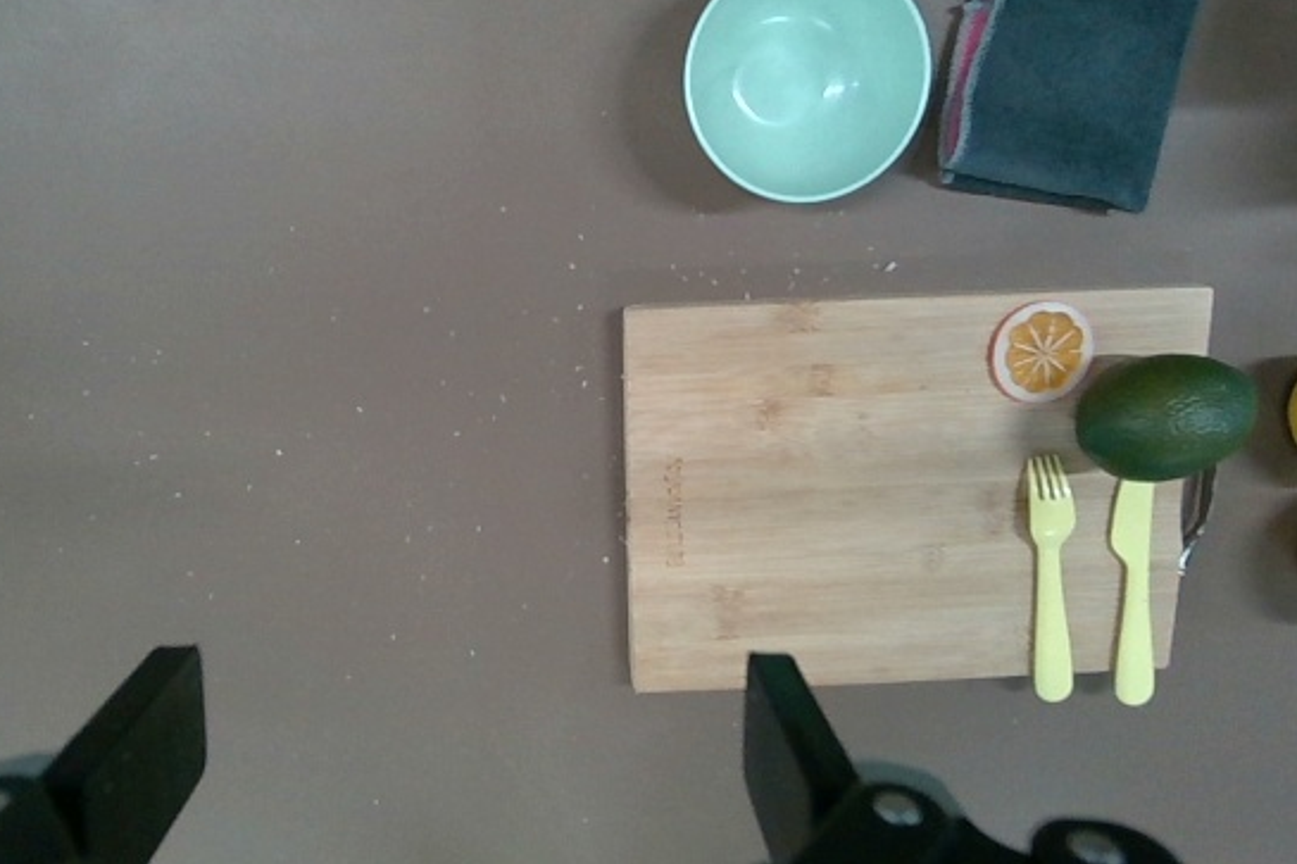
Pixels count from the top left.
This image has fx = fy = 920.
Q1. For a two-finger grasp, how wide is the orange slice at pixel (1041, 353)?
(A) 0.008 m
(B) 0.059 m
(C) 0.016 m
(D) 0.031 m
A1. B

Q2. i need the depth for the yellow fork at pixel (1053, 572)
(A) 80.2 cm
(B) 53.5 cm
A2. B

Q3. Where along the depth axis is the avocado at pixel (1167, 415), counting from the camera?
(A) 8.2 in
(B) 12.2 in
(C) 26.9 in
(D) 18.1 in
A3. D

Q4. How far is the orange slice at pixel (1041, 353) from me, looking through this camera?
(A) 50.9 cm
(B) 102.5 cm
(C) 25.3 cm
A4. A

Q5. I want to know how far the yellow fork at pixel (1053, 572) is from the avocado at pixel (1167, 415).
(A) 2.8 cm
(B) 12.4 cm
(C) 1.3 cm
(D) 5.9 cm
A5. B

